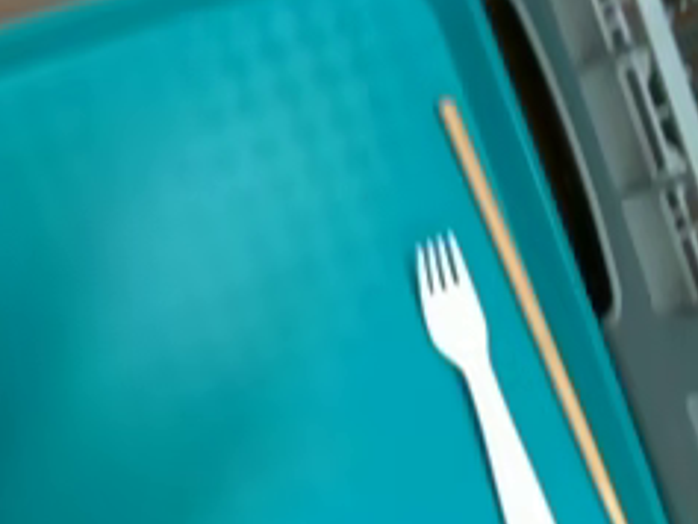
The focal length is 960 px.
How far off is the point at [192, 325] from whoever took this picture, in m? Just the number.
0.391
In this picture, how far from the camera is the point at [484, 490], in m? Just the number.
0.415
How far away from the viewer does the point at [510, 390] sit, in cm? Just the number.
42.1
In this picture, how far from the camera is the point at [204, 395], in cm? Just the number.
38.9
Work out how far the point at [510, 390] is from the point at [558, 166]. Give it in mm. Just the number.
105
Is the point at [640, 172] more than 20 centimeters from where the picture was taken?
yes
